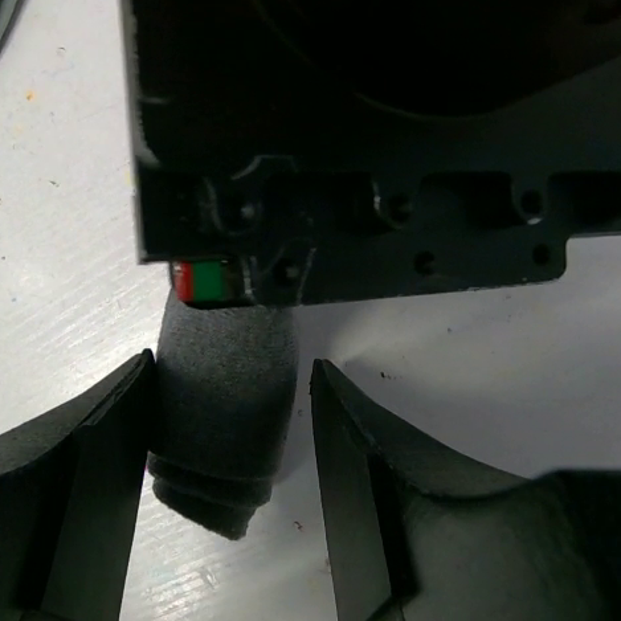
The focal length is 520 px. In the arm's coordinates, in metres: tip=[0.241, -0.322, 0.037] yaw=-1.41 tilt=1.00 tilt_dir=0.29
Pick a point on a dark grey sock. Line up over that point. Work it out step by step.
Dark grey sock: pixel (225, 362)
Going straight down, the gripper lands at: (234, 368)
Gap right in the picture ≈ 0.001 m
Gap up in the picture ≈ 0.002 m
Picture right, in the arm's axes = (cos(yaw), sin(yaw)) = (cos(-1.41), sin(-1.41)) = (0.160, -0.987)
Picture up, in the arm's axes = (-sin(yaw), cos(yaw)) = (0.987, 0.160)
Move = gap right · picture right + gap up · picture up = 0.001 · (0.160, -0.987) + 0.002 · (0.987, 0.160) = (0.002, -0.001) m
New position = tip + move = (0.241, -0.322) + (0.002, -0.001) = (0.243, -0.323) m
Distance to move = √(0.002² + (-0.001)²) = 0.002 m
Lined up before moving (within 0.02 m)? 0.002 < 0.02, so yes
